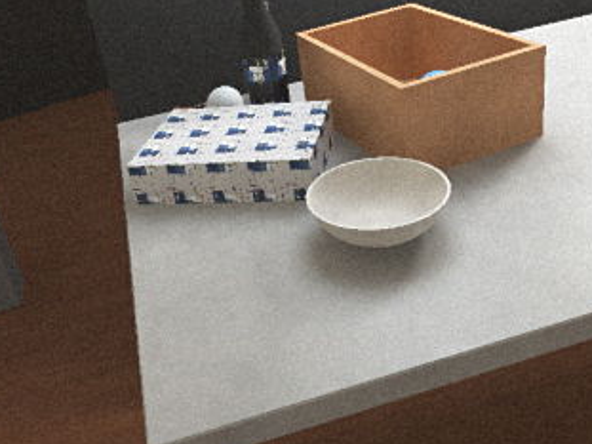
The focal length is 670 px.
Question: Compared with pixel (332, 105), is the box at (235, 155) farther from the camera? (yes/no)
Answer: No.

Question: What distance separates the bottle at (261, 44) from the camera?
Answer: Around 91.6 centimetres.

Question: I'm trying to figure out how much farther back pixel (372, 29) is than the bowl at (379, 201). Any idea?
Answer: Around 25.9 centimetres.

